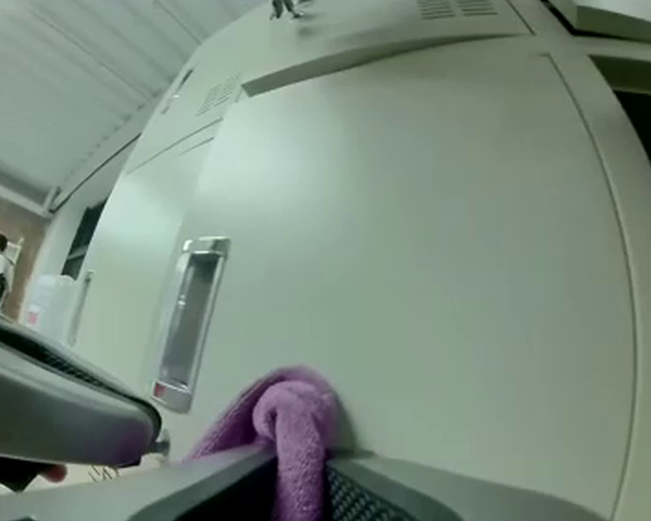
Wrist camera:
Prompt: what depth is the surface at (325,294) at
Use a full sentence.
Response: The surface at (325,294) has a depth from the camera of 13.1 cm.

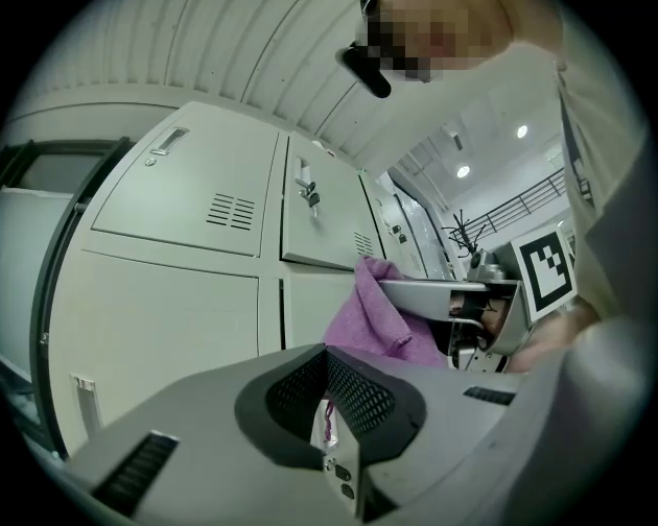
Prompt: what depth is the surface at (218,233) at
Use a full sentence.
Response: The surface at (218,233) has a depth from the camera of 19.3 cm.

